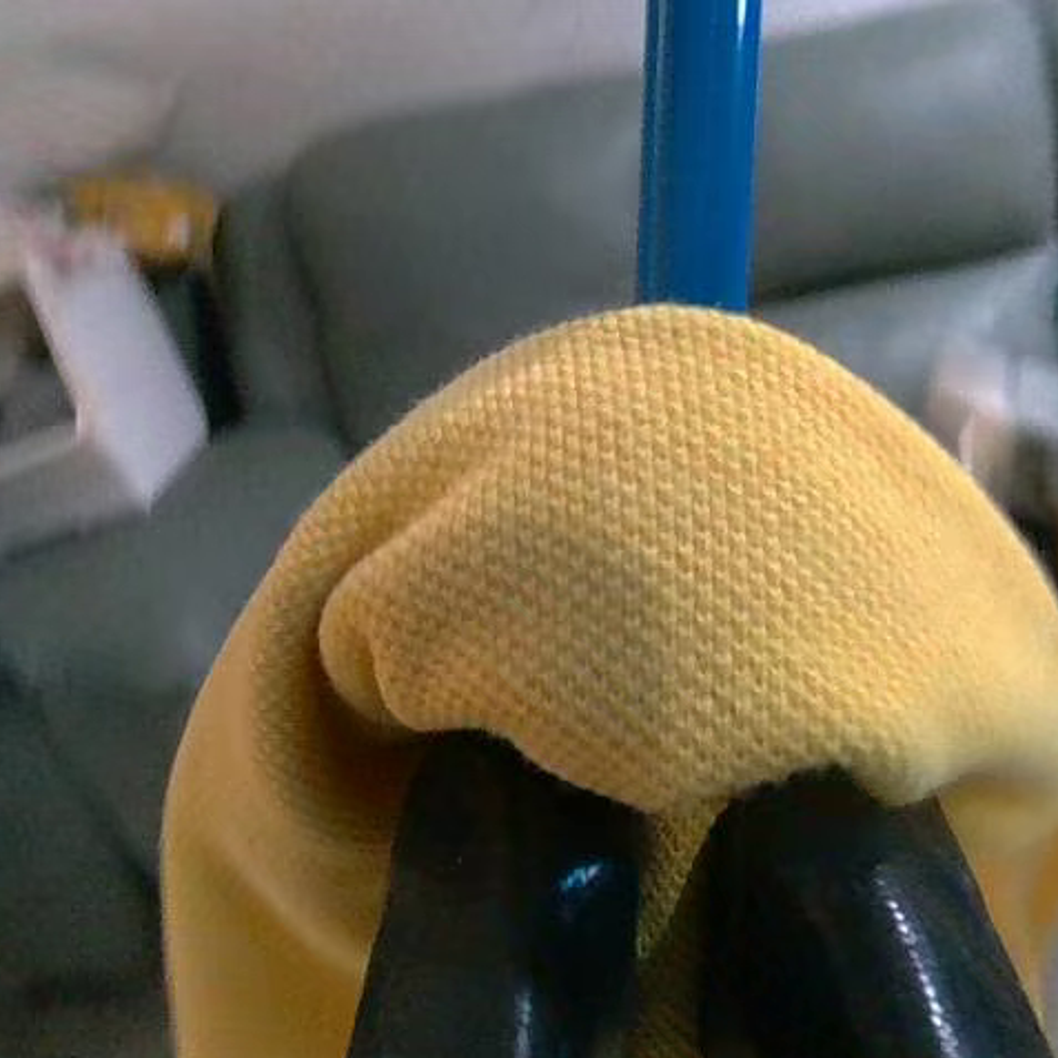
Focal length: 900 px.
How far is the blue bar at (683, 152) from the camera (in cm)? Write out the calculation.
Physical size ≈ 1.2 cm
Edges: (644, 151), (752, 155)
Size in the image = sqrt((752 - 644)^2 + (155 - 151)^2) = 108 px
Depth = focal length * physical size / size in the image = 900 * 1.2 / 108 = 10.0 cm
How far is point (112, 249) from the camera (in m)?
1.119
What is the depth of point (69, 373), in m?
0.901
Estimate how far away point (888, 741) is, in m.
0.060
